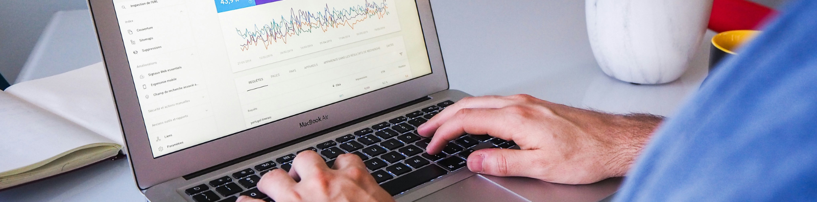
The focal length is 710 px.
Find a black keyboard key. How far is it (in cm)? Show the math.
Position in the image: (413, 179)
Endpoints: (385, 189), (445, 169)
Size in the image = √((445 - 385)² + (189 - 169)²) = 63 px
Real size ≈ 5.7 cm
Distance from the camera = focal length · real size / size in the image = 710 · 5.7 / 63 = 64.2 cm
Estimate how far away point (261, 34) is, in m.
0.697
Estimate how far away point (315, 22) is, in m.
0.736
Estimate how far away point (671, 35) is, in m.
0.837
